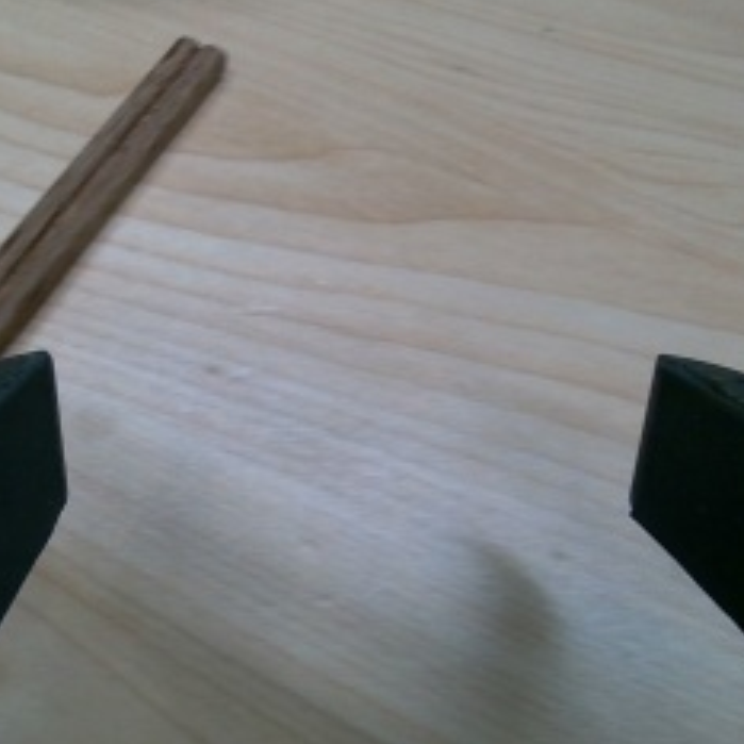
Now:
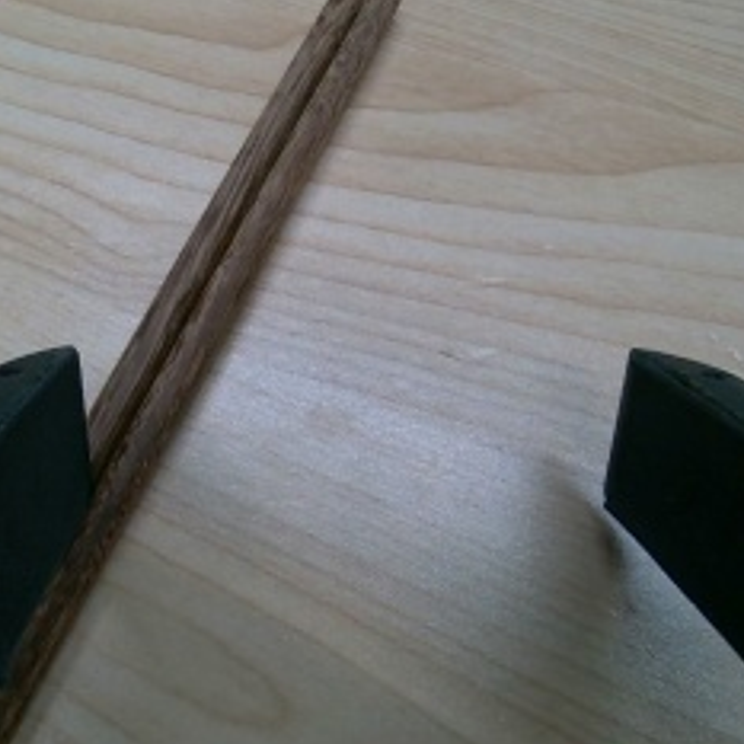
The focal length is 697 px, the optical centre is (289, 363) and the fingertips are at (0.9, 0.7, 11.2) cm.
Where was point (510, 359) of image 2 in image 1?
[266, 378]
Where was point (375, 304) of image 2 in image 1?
[154, 324]
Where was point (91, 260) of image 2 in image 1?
out of view
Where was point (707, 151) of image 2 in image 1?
[477, 209]
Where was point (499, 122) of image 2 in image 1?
[302, 172]
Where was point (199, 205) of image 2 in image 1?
[10, 227]
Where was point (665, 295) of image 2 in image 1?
[415, 329]
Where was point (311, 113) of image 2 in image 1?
[119, 152]
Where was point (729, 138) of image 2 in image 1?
[499, 199]
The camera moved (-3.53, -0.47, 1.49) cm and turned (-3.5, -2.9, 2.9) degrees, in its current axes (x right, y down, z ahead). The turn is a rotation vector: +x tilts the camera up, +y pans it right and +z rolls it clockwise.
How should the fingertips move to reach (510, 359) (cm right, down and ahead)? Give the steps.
In image 1: (266, 378)
Lens distortion: small
With the camera's turn undone = (266, 378) rotated by (3.5, 2.9, -2.9) degrees = (301, 336)
Disparity in x = 301 - 510 = -209 px
Pixels from centre = 301 - 289 = 12 px
Depth = (focal length * move right - pixels from centre * move ahead) / disparity = (697 * (-3.53) - 12 * 1.49) / (-209) = (-2460.41 - 17.88) / (-209) = -2478.29 / (-209) = 11.9 cm
Right of the camera = (x - centre x) * depth / focal length = (510 - 289) * 11.9 / 697 = 3.8 cm
Down from the camera = (y - centre y) * depth / focal length = (359 - 363) * 11.9 / 697 = -0.1 cm
Offset = (right, down, depth) - fingertips = (3.8, -0.1, 11.9) - (0.9, 0.7, 11.2) = (2.9, -0.8, 0.7) cm
Is that point where the fingertips would close? maybe
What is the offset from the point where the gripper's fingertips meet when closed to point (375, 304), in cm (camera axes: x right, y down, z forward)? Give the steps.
In image 1: (154, 324)
Lens distortion: small
With the camera's turn undone = (154, 324) rotated by (3.5, 2.9, -2.9) degrees = (187, 288)
Disparity in x = 187 - 375 = -188 px
Pixels from centre = 187 - 289 = -102 px
Depth = (focal length * move right - pixels from centre * move ahead) / disparity = (697 * (-3.53) - (-102) * 1.49) / (-188) = (-2460.41 - (-151.98)) / (-188) = -2308.43 / (-188) = 12.3 cm
Right of the camera = (x - centre x) * depth / focal length = (375 - 289) * 12.3 / 697 = 1.5 cm
Down from the camera = (y - centre y) * depth / focal length = (304 - 363) * 12.3 / 697 = -1.0 cm
Offset = (right, down, depth) - fingertips = (1.5, -1.0, 12.3) - (0.9, 0.7, 11.2) = (0.6, -1.7, 1.1) cm
Is that point where the fingertips would close? no
